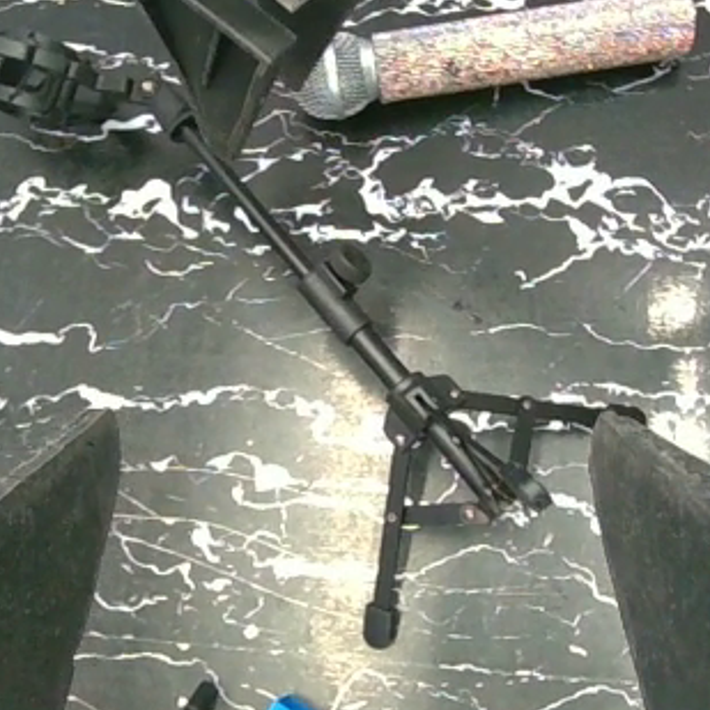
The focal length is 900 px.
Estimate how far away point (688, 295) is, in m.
0.50
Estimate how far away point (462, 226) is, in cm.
52.3
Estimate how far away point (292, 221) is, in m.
0.54
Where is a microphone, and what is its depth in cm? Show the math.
Location: (490, 51)
Endpoints: (490, 18), (502, 83)
Size in pixels = sqrt((502 - 490)^2 + (83 - 18)^2) = 66 px
Real size: about 3.7 cm
Distance from the camera = focal length * real size / size in pixels = 900 * 3.7 / 66 = 50.5 cm
